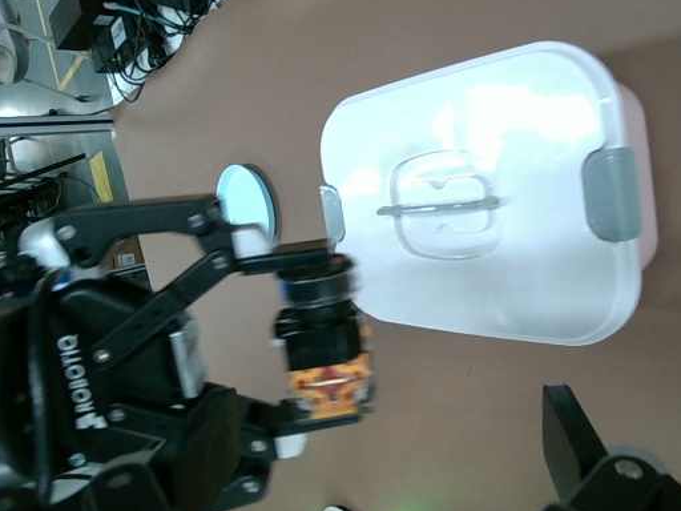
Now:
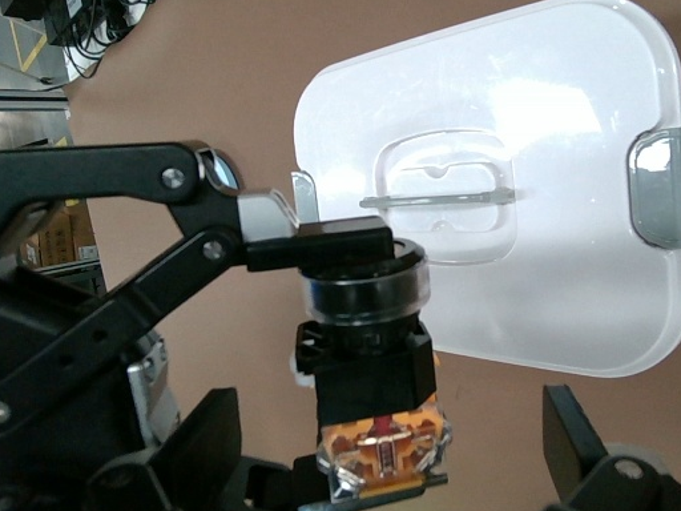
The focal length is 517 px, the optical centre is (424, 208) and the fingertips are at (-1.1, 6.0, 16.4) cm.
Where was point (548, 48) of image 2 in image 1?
[519, 86]
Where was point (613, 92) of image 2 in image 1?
[569, 120]
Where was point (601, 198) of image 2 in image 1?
[565, 204]
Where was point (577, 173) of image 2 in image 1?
[546, 184]
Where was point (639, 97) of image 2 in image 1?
[588, 124]
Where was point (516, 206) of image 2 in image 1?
[501, 211]
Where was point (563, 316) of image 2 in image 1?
[539, 298]
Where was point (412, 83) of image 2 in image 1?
[416, 112]
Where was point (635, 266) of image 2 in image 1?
[591, 257]
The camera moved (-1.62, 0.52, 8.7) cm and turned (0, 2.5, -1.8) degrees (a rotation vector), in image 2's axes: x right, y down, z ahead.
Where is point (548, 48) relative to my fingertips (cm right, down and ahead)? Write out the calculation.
Match in image 1: (519, 86)
Lens distortion: small
Corrected for the turn = (519, 86) rotated by (0, -2.5, 1.8) degrees = (500, 90)
Parallax in x = 500 - 548 = -48 px
Pixels from centre = 500 - 424 = 76 px
Depth = (focal length * move right - pixels from centre * move ahead) / parallax = (517 * (-1.62) - 76 * 8.7) / (-48) = (-837.54 - 661.2) / (-48) = -1498.74 / (-48) = 31.2 cm
Right of the camera = (x - centre x) * depth / focal length = (548 - 424) * 31.2 / 517 = 7.5 cm
Down from the camera = (y - centre y) * depth / focal length = (48 - 208) * 31.2 / 517 = -9.7 cm
From the fingertips = (right, down, depth) - fingertips = (7.5, -9.7, 31.2) - (-1.1, 6.0, 16.4) = (8.6, -15.7, 14.8) cm
If I closed now, would that point be between the fingertips? no
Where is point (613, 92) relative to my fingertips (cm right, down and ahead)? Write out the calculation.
Match in image 1: (569, 120)
Lens distortion: small
Corrected for the turn = (569, 120) rotated by (0, -2.5, 1.8) degrees = (548, 125)
Parallax in x = 548 - 613 = -65 px
Pixels from centre = 548 - 424 = 124 px
Depth = (focal length * move right - pixels from centre * move ahead) / parallax = (517 * (-1.62) - 124 * 8.7) / (-65) = (-837.54 - 1078.8) / (-65) = -1916.34 / (-65) = 29.5 cm
Right of the camera = (x - centre x) * depth / focal length = (613 - 424) * 29.5 / 517 = 10.8 cm
Down from the camera = (y - centre y) * depth / focal length = (92 - 208) * 29.5 / 517 = -6.6 cm
From the fingertips = (right, down, depth) - fingertips = (10.8, -6.6, 29.5) - (-1.1, 6.0, 16.4) = (11.9, -12.6, 13.1) cm
If I closed now, would that point be between the fingertips? no
